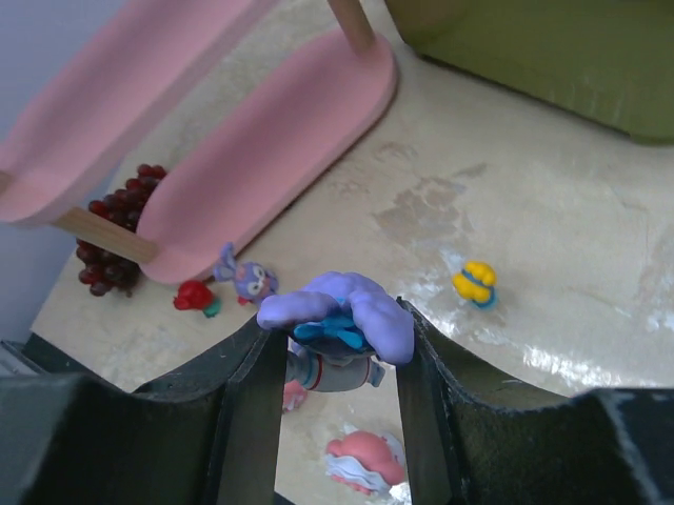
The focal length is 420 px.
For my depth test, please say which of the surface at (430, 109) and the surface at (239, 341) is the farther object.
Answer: surface at (430, 109)
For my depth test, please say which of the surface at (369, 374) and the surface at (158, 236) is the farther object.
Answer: surface at (158, 236)
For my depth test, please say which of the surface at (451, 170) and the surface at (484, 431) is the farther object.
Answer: surface at (451, 170)
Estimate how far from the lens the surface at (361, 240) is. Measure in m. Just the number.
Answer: 0.413
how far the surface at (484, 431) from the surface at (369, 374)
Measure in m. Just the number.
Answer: 0.114
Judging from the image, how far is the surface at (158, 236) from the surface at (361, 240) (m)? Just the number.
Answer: 0.264
